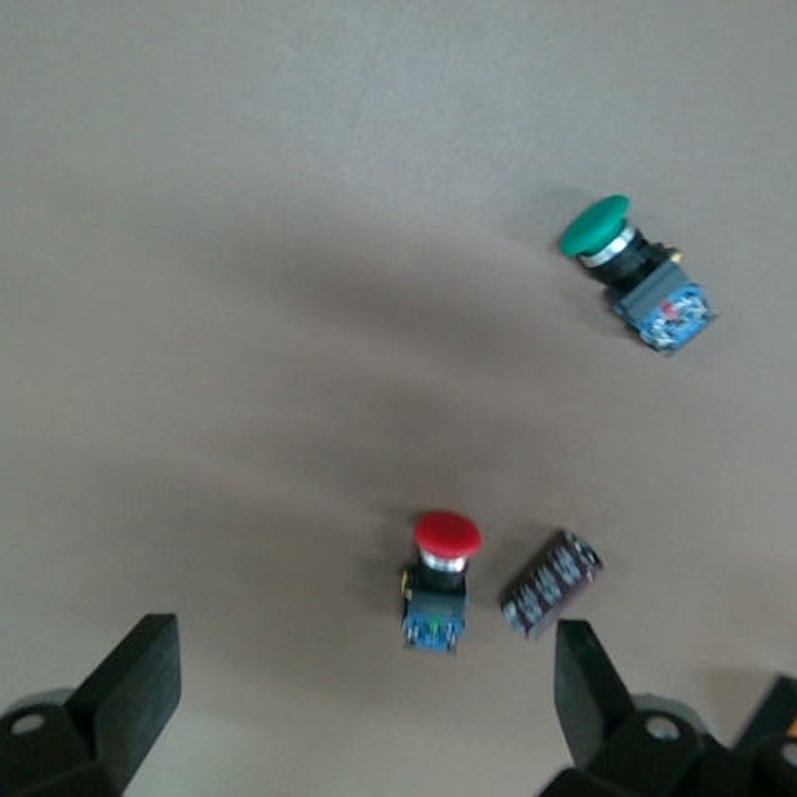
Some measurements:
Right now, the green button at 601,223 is 0.22 m from the gripper tips.
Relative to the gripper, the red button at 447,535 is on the right.
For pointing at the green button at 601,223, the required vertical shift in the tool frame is up.
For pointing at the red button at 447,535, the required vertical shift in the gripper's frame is down.
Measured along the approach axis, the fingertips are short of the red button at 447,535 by 0.19 m.
